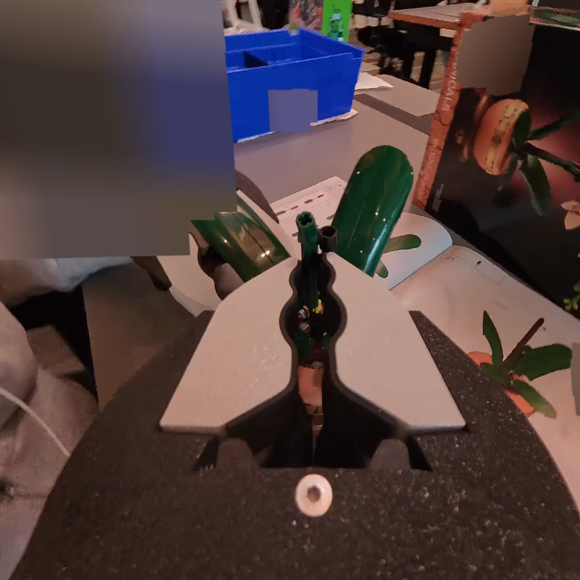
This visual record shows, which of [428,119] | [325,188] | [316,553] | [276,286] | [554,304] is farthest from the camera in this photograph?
[428,119]

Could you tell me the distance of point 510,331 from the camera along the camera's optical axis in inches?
9.96

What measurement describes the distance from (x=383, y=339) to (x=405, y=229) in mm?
284

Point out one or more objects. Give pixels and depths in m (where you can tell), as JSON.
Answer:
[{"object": "blue bin", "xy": [291, 77]}, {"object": "thin green stem", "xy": [305, 225], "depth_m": 0.120}, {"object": "dark set box", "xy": [563, 175], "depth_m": 0.224}, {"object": "black-tipped rod", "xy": [328, 235], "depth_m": 0.126}]

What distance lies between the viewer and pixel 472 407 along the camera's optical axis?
0.211ft

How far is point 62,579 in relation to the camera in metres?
0.04

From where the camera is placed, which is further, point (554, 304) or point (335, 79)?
point (335, 79)

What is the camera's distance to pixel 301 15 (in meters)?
0.85

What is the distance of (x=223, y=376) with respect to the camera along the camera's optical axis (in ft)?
0.25

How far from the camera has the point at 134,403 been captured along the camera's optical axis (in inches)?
2.81

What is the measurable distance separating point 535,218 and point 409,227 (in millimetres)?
116

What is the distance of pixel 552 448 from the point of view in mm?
194

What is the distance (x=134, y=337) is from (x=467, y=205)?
0.35m

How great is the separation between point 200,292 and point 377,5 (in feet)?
8.93

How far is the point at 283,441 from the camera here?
7.95 inches

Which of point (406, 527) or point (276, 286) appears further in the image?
point (276, 286)

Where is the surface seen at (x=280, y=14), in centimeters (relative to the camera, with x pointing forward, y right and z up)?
(355.4, -9.1, 325.9)

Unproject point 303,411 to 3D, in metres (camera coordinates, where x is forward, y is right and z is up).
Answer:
(0.204, 0.010, -0.079)
